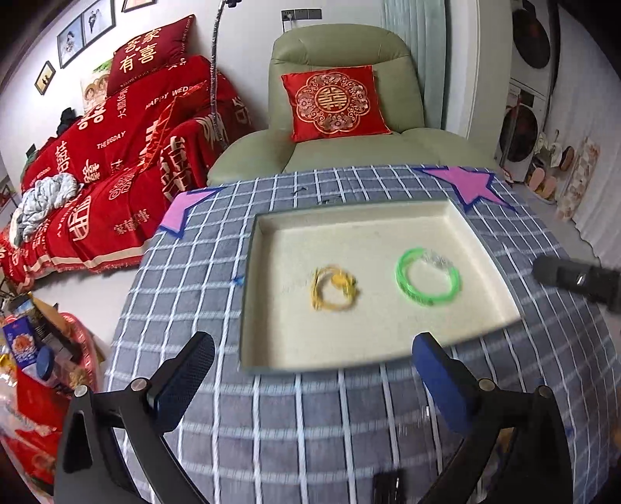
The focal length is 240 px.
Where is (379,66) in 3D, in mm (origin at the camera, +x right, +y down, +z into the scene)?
(321, -966, 834)

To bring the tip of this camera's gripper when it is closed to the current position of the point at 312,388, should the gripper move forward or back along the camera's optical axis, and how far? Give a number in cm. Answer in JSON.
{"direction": "forward", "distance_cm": 6.4}

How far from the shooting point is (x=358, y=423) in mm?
170

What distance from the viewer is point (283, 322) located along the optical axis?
0.239 m

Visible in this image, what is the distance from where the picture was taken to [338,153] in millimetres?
748

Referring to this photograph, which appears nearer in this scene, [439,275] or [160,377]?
[160,377]

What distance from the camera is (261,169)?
656mm

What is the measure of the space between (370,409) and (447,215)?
29.7cm

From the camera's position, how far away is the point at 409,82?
0.866 m

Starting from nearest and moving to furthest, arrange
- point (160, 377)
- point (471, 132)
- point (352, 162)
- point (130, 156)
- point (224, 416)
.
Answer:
point (160, 377)
point (224, 416)
point (352, 162)
point (471, 132)
point (130, 156)

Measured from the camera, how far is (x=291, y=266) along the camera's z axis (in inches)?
11.39

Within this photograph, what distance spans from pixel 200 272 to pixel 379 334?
0.779 ft

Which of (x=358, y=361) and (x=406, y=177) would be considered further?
(x=406, y=177)

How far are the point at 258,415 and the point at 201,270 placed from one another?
20.2 centimetres

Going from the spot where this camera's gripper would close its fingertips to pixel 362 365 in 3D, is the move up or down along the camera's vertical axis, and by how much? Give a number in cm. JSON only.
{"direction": "down", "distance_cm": 5.5}

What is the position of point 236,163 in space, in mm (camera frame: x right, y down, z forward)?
(-233, -311, 658)

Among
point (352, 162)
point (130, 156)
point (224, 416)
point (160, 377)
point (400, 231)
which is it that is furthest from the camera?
point (130, 156)

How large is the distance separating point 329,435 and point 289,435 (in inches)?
1.33

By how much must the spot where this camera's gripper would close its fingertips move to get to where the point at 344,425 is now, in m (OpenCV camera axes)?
(0.027, 0.102, 0.039)

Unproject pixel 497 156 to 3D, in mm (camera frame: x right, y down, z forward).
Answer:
(1220, -724, 1111)

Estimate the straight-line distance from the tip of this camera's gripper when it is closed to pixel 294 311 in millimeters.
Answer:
119

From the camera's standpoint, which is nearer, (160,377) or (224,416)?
(160,377)

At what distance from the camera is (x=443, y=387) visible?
7.2 cm

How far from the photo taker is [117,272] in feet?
3.588

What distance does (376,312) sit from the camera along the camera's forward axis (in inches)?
9.35

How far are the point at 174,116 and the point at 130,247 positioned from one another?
65.8cm

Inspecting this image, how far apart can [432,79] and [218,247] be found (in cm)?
130.7
